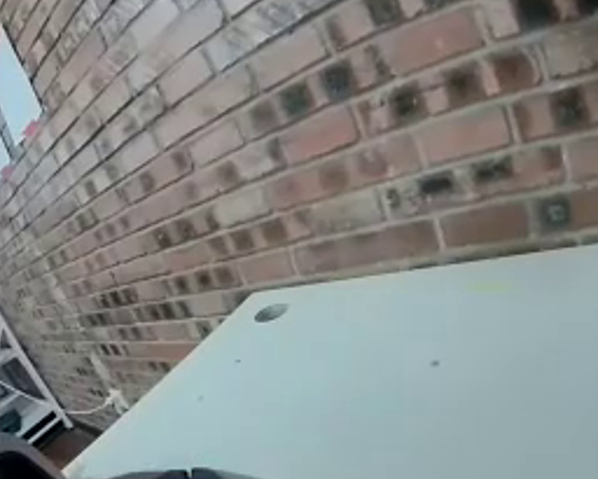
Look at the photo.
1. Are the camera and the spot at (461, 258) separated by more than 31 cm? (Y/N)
Y.
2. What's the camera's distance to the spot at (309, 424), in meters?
0.302 m.
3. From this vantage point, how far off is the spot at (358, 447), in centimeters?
26.1 cm.
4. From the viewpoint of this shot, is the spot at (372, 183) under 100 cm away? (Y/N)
Y.
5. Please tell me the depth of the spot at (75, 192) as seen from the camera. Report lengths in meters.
0.815 m.
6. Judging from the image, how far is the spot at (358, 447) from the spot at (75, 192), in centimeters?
89.4 cm.
